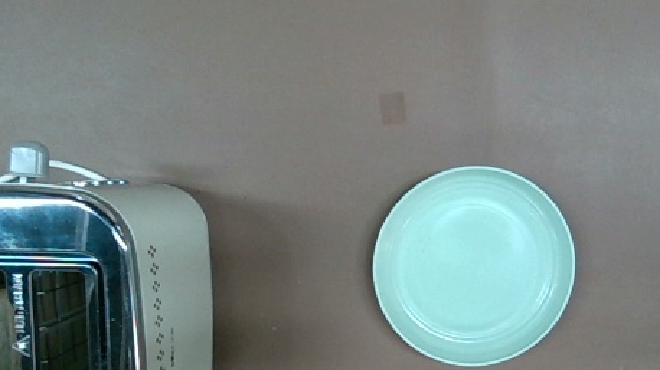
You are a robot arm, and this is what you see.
Should the operator aim the camera further left or right to frame the toaster in the middle?
Options: left | right
left

Would tapping the toaster from the right move it closer to the middle of the image?
Options: yes | no
no

